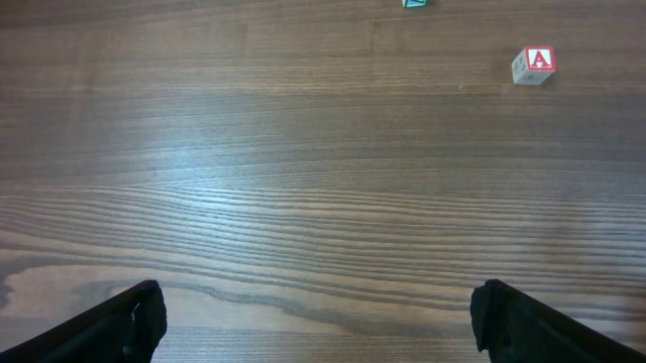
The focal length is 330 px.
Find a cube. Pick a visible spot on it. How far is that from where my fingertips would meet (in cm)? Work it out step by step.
Where the fingertips would meet: at (321, 298), depth ≈ 9.5 cm
Cube: at (535, 62), depth ≈ 34.8 cm
Ahead = object depth - fingertip depth = 34.8 - 9.5 = 25.3 cm
Right of the fingertips ≈ 22.7 cm
Down from the fingertips ≈ -16.3 cm
Distance = sqrt(ahead^2 + right^2 + down^2) = sqrt(25.3^2 + 22.7^2 + (-16.3)^2) = 37.7 cm
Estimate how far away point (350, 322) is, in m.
0.337
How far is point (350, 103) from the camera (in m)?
0.390
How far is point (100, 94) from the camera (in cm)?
42.1
